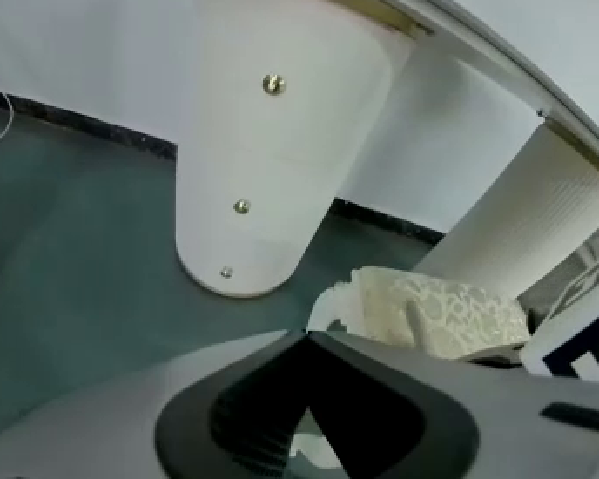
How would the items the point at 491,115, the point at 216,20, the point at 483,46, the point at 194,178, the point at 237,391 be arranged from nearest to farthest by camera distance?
the point at 237,391, the point at 483,46, the point at 216,20, the point at 194,178, the point at 491,115

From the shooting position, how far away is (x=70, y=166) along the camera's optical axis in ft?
2.713

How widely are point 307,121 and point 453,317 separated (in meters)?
0.367

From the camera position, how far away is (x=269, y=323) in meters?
0.748

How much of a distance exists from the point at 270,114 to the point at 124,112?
36.26 inches

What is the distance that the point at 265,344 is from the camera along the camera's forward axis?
0.102 m

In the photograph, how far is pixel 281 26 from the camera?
251 mm

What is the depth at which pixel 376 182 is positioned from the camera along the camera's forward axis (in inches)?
39.74

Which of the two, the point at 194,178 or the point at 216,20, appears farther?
the point at 194,178

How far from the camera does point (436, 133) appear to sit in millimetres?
830

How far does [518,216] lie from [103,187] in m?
1.304

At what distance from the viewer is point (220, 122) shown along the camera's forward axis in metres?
0.364

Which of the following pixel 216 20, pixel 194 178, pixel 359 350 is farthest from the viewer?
pixel 194 178

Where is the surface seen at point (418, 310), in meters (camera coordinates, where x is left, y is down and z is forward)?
(-0.168, 0.105, 0.356)

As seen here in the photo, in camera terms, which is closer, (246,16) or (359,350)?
(359,350)

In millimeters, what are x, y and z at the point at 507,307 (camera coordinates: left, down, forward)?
(-388, 139, 420)

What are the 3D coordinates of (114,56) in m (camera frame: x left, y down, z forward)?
(0.697, -0.652, 0.716)

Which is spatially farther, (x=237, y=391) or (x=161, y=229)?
(x=161, y=229)

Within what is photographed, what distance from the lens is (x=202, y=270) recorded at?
68.0 cm

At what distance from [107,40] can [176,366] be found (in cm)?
116.4

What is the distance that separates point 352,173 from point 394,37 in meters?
0.720

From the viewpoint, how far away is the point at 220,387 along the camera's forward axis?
7.1 centimetres

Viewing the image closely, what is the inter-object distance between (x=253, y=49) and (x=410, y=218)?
1025mm
